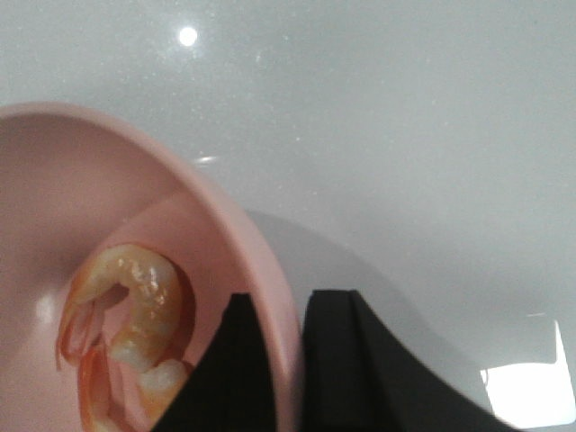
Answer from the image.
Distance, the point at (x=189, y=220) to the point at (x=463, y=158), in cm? 9.1
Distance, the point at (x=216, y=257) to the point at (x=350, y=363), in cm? 6.8
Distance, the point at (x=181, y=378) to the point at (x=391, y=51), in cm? 12.7
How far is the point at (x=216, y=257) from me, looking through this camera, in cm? 14.3
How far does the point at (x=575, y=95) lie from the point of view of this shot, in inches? 5.4
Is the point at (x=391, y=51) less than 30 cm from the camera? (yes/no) Yes
